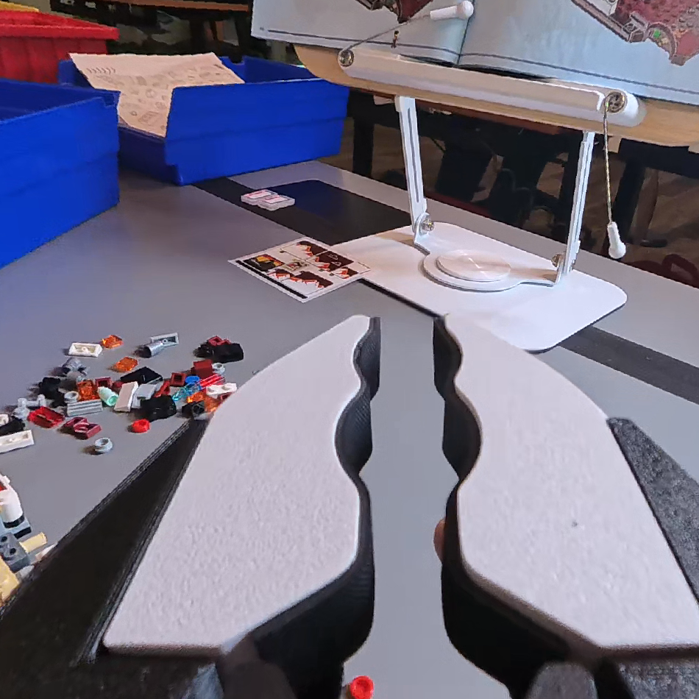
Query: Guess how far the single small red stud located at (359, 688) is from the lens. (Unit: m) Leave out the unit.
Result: 0.196
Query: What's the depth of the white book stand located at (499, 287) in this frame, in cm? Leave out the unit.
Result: 46.6
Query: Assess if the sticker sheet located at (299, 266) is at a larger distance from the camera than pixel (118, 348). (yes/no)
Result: Yes
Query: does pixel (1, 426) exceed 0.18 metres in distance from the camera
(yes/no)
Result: Yes
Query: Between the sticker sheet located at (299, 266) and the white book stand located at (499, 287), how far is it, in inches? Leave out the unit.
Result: 6.5
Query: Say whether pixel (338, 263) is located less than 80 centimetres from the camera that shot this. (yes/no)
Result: Yes
